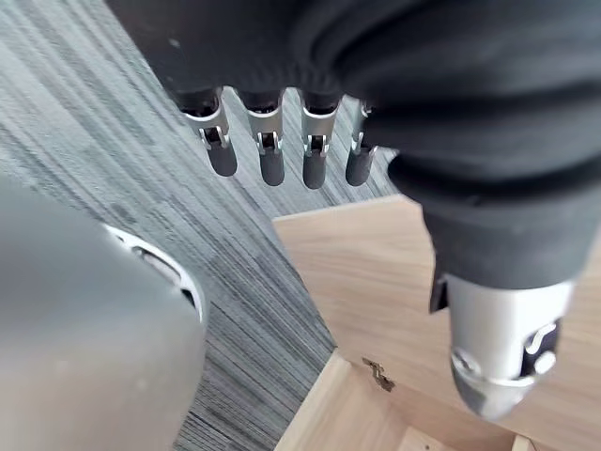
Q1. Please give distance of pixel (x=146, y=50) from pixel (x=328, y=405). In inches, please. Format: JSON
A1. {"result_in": 31.3}

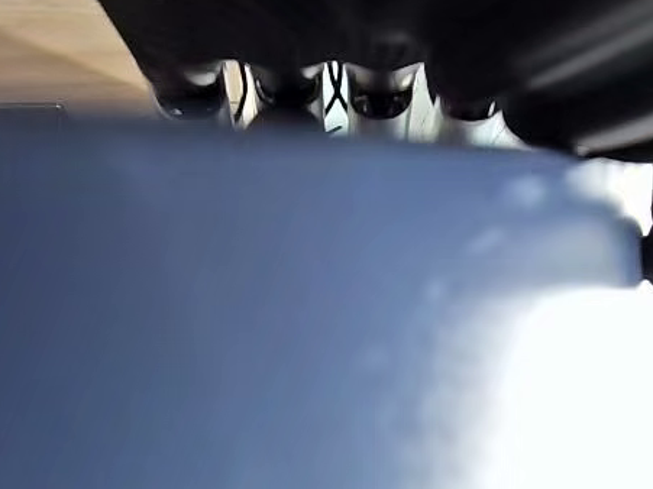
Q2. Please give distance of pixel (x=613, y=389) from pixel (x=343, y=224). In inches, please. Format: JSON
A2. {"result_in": 2.2}

